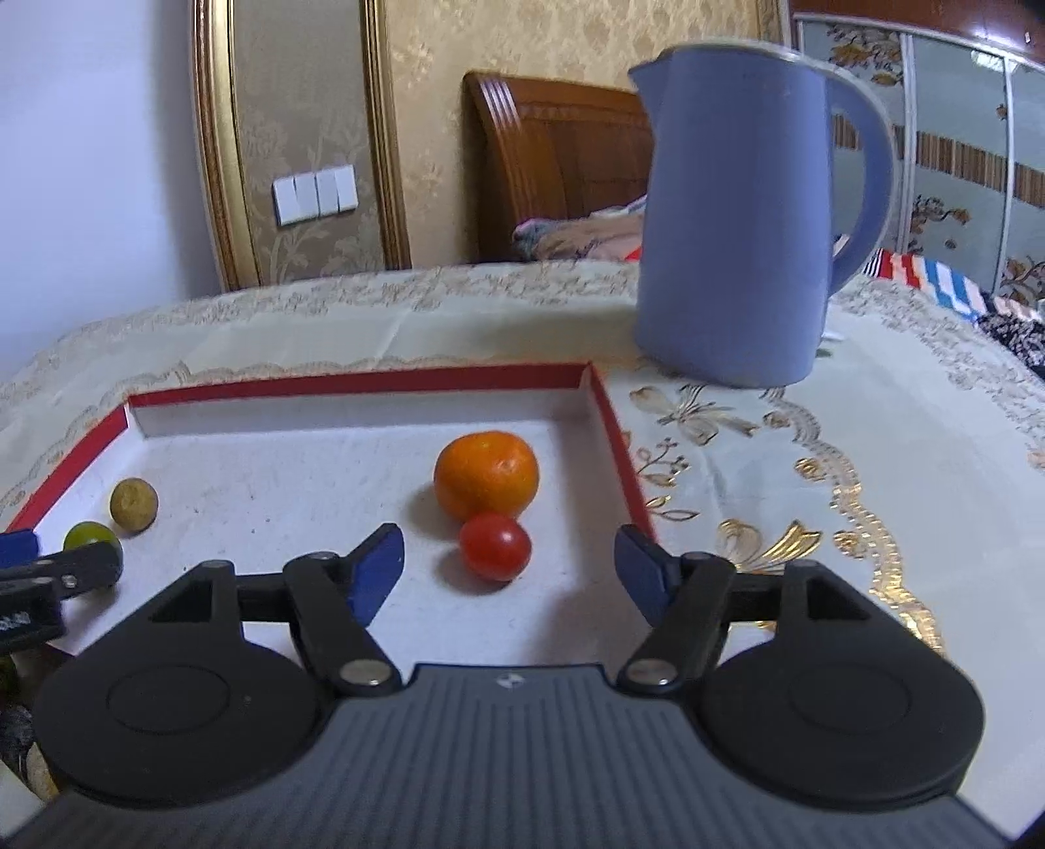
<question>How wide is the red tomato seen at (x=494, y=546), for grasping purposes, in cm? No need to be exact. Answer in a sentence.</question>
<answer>The real-world width of the red tomato seen at (x=494, y=546) is close to 3 cm.</answer>
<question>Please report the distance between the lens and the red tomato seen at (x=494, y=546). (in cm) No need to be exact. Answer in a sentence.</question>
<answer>The range from the camera to the red tomato seen at (x=494, y=546) is 17 cm.</answer>
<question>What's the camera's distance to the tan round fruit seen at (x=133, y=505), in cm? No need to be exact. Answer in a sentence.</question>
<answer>Seen from the camera, the tan round fruit seen at (x=133, y=505) lies at a depth of 19 cm.</answer>
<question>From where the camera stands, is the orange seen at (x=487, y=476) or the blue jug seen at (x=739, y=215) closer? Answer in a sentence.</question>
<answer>Of the orange seen at (x=487, y=476) and the blue jug seen at (x=739, y=215), the lower depth value goes to the orange.</answer>
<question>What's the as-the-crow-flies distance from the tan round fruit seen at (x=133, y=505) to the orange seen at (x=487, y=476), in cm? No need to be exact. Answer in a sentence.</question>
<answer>The direct distance between the tan round fruit seen at (x=133, y=505) and the orange seen at (x=487, y=476) works out to 19 cm.</answer>
